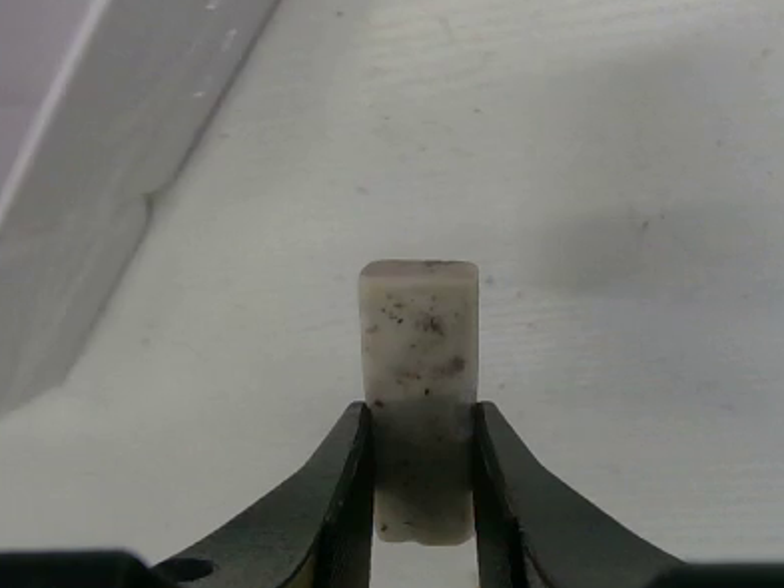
### If I'm looking through this camera, how far away is the containers located at column 80, row 290?
Approximately 23.2 centimetres

### If I'm looking through this camera, how far away is the speckled white eraser located at column 421, row 347?
Approximately 13.4 centimetres

### For a two-finger grasp, how wide is the speckled white eraser located at column 421, row 347?
Approximately 1.9 centimetres

### What distance is there between the speckled white eraser located at column 421, row 347 and the containers located at column 80, row 290?
Approximately 14.2 centimetres

